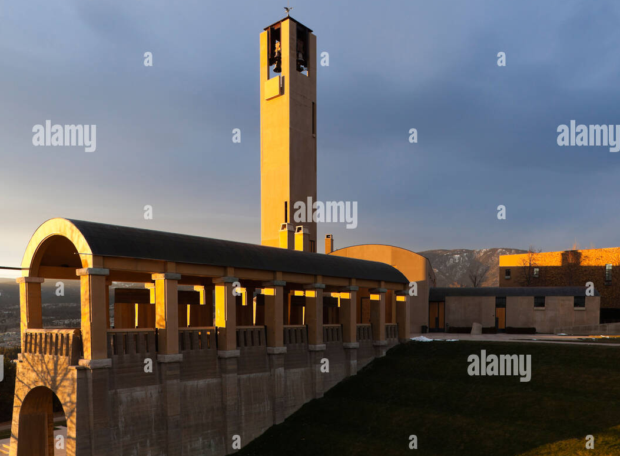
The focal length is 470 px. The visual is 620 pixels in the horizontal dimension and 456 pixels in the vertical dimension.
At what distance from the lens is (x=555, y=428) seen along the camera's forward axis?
2214 cm

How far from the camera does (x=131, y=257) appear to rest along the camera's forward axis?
72.3ft

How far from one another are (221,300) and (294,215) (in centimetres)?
2080

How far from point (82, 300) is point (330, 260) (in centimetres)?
1715

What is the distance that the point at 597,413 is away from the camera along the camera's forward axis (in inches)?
891

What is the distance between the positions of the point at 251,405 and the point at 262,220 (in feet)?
78.2

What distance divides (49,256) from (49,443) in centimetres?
973

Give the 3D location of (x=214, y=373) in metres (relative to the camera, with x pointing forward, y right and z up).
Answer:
(25.56, -5.20, -7.93)

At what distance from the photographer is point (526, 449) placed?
21.1 m

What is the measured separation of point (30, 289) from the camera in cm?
2457

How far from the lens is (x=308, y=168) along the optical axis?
48.3 meters

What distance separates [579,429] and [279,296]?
1730 centimetres

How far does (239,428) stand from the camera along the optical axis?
26356 millimetres

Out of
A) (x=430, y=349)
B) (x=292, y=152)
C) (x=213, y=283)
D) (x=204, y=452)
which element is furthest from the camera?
(x=292, y=152)

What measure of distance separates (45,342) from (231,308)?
9.02 metres

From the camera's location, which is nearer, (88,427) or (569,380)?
(88,427)

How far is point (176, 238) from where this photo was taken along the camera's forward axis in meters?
24.8

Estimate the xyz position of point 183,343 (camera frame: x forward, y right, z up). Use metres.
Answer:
(24.52, -6.59, -6.01)

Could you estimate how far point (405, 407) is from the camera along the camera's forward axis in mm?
27596

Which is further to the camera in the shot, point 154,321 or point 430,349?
point 430,349

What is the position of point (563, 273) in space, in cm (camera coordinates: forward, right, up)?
(7658, 4228, -751)

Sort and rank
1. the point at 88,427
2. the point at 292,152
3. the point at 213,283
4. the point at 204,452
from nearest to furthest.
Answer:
the point at 88,427 → the point at 204,452 → the point at 213,283 → the point at 292,152

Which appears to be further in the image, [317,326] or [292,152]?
[292,152]
